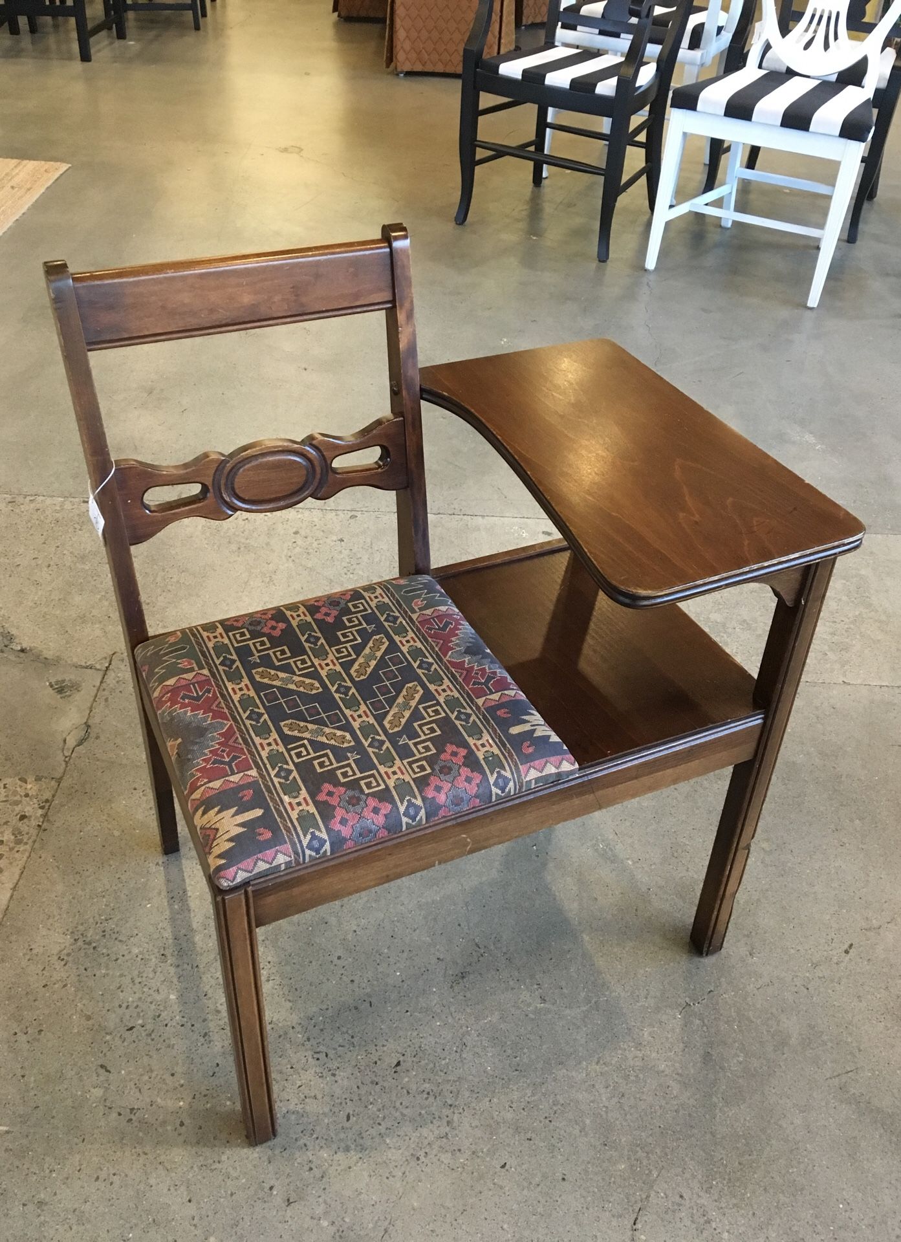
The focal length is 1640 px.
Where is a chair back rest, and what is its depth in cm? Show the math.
Pixel: (257, 460)
Edges: (78, 415), (417, 363)
Size in pixels = sqrt((417 - 78)^2 + (415 - 363)^2) = 343 px
True size ≈ 37.4 cm
Distance from the camera = focal length * true size / size in pixels = 1640 * 37.4 / 343 = 178.8 cm
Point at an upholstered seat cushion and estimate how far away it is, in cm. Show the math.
Pixel: (340, 724)
Edges: (165, 739), (534, 709)
Size in pixels = sqrt((534 - 165)^2 + (739 - 709)^2) = 370 px
True size ≈ 38.9 cm
Distance from the camera = focal length * true size / size in pixels = 1640 * 38.9 / 370 = 172.4 cm
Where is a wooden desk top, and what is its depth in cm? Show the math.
Pixel: (641, 471)
Edges: (428, 367), (826, 557)
Size in pixels = sqrt((826 - 428)^2 + (557 - 367)^2) = 441 px
True size ≈ 47.1 cm
Distance from the camera = focal length * true size / size in pixels = 1640 * 47.1 / 441 = 175.2 cm
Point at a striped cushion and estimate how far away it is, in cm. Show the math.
Pixel: (782, 103)
Edges: (675, 91), (871, 113)
Size in pixels = sqrt((871 - 675)^2 + (113 - 91)^2) = 197 px
True size ≈ 42.8 cm
Distance from the camera = focal length * true size / size in pixels = 1640 * 42.8 / 197 = 356.3 cm
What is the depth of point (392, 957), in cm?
203.4
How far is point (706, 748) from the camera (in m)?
1.811
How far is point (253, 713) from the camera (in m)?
1.723
